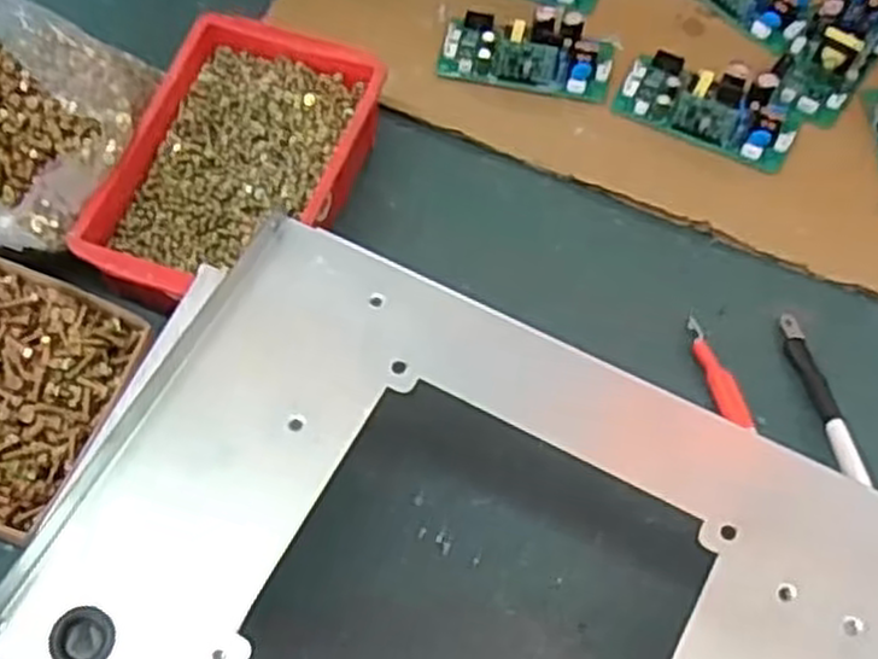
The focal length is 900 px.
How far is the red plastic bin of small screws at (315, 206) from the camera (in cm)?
57.3
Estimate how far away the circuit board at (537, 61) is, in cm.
62.0
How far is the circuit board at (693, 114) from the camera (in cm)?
59.9
